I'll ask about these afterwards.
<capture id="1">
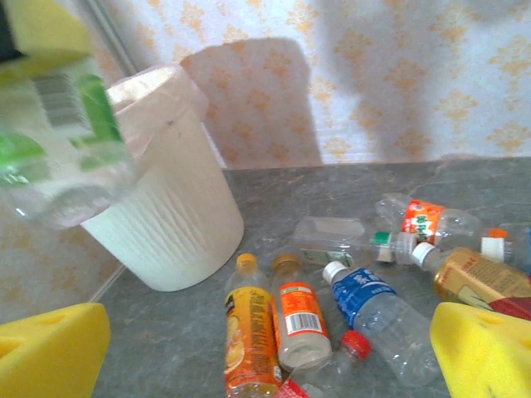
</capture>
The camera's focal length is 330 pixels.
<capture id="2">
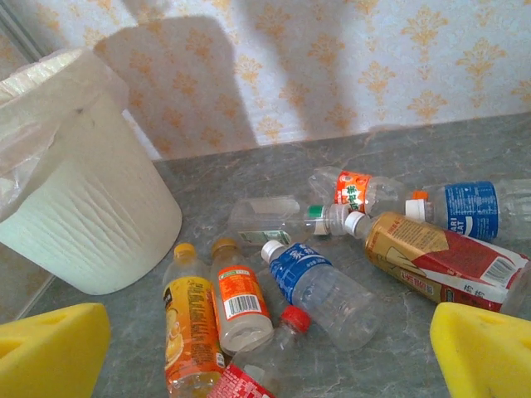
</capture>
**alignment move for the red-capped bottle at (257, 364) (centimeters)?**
left 1.1, down 20.4

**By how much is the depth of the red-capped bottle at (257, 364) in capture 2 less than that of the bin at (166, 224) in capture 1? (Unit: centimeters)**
16.7

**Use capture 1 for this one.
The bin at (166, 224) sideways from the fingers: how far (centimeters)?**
left 15.0

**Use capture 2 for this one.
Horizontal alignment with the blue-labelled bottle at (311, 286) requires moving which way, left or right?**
right

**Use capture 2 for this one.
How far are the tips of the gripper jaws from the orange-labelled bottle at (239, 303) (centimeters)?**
26.5

